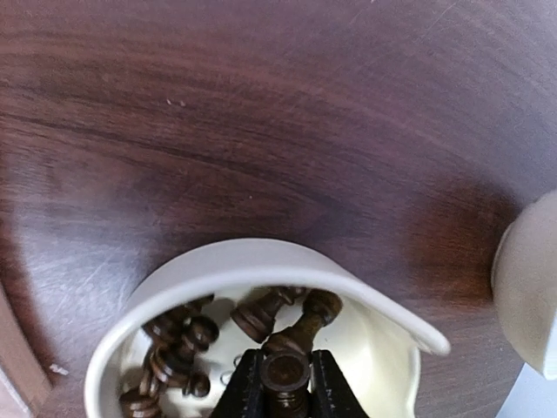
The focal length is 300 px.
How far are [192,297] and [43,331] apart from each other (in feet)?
0.304

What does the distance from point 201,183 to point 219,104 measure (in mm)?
30

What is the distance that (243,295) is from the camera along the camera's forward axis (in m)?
0.102

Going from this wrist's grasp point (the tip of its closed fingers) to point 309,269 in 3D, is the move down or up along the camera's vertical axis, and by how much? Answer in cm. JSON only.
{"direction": "up", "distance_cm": 3.6}

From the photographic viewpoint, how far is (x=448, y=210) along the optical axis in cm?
13.6

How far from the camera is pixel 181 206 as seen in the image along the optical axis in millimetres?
105

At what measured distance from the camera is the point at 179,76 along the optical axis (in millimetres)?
98

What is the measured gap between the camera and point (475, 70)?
0.433ft

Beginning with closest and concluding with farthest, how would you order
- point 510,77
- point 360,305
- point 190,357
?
point 190,357
point 360,305
point 510,77

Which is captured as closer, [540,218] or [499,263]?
[540,218]

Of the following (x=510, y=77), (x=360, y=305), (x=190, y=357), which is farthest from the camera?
(x=510, y=77)

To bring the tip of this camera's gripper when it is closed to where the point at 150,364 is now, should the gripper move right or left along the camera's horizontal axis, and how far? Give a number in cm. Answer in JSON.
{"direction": "left", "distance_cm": 4.9}

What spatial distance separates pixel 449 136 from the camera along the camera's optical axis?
0.131m

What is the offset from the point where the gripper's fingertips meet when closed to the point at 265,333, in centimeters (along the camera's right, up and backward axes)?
(-0.7, 1.1, -0.3)

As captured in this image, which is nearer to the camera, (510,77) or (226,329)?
(226,329)

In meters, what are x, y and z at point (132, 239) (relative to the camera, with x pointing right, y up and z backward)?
(-0.057, -0.012, -0.102)

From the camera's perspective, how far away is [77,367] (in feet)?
0.329

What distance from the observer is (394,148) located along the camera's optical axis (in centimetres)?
12.4

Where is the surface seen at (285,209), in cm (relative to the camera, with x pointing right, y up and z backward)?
(0.1, -0.1, -11.5)

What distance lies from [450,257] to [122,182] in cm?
16.0

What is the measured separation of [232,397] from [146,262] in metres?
0.063

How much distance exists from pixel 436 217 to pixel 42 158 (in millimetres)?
179

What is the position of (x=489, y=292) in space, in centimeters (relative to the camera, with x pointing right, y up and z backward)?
(13.6, -5.6, -15.6)

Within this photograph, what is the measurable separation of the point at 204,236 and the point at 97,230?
0.142 ft

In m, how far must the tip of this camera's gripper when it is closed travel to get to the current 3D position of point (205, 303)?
0.035

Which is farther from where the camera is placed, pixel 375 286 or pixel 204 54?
pixel 375 286

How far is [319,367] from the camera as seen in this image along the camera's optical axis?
0.255ft
